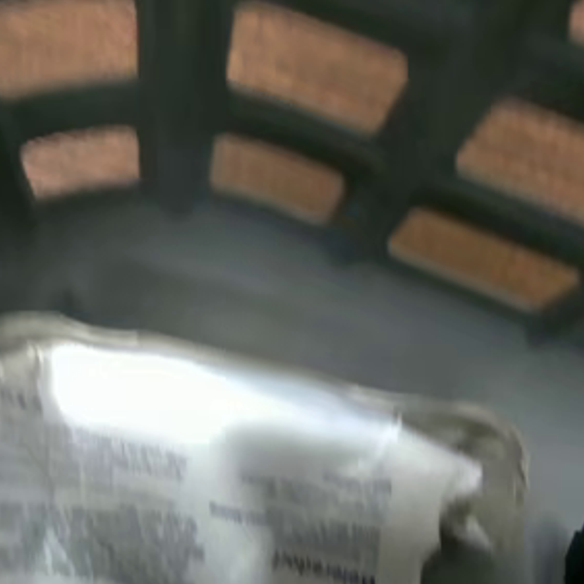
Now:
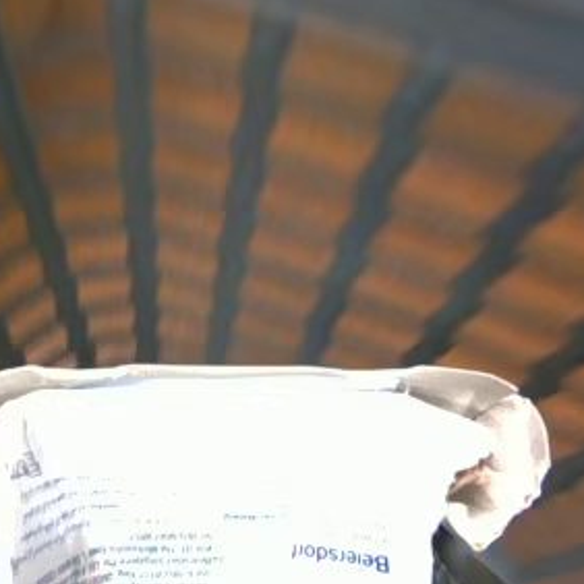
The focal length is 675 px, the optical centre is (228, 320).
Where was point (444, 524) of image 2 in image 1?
on the gripper
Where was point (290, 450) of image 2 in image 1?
moved
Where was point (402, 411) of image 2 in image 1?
moved
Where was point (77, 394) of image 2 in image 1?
moved
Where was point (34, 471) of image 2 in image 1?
moved
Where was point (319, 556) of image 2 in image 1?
moved
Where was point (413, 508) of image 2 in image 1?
moved
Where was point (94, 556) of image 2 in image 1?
moved
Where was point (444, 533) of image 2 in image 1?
on the gripper
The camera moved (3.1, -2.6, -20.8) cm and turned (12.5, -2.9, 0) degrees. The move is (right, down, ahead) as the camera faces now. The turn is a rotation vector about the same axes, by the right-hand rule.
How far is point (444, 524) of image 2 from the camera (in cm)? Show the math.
Match in image 1: it moves with the camera, so can't triangulate
Depth ≈ 8.0 cm
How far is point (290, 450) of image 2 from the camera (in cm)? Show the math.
Match in image 1: it moved, so can't triangulate
Depth ≈ 8.2 cm
